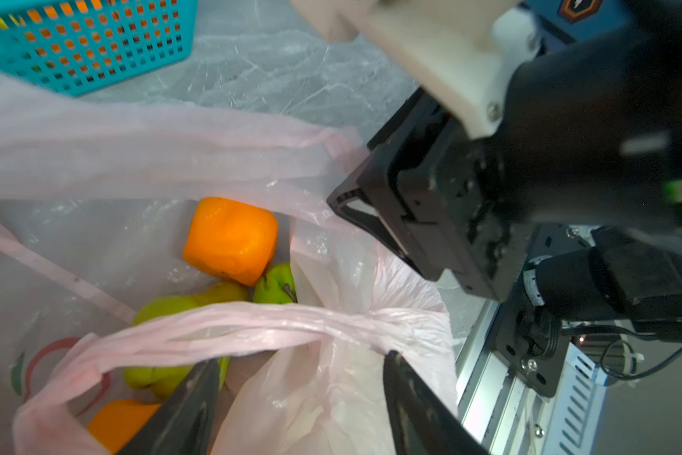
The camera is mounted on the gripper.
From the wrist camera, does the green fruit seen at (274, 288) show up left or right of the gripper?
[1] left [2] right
[1] left
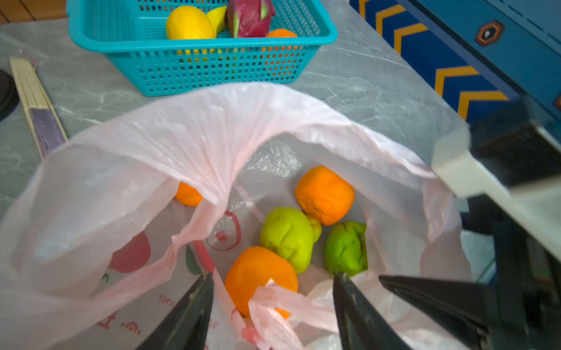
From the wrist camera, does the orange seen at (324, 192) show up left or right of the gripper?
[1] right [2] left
[1] right
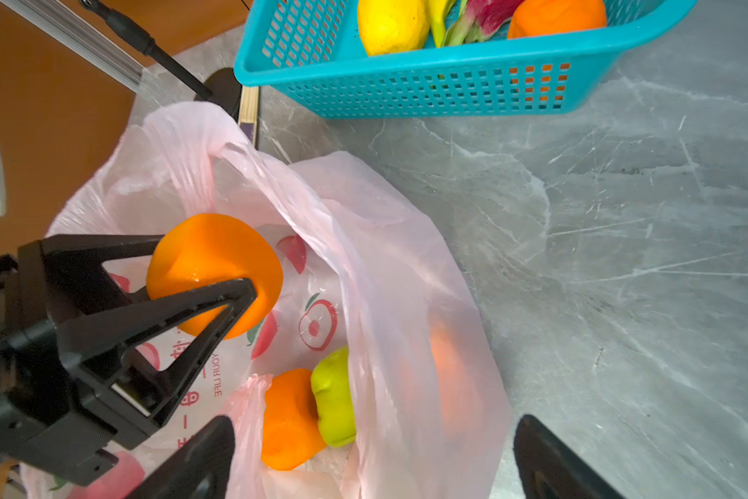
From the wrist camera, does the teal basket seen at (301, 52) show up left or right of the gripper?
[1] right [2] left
[2] left
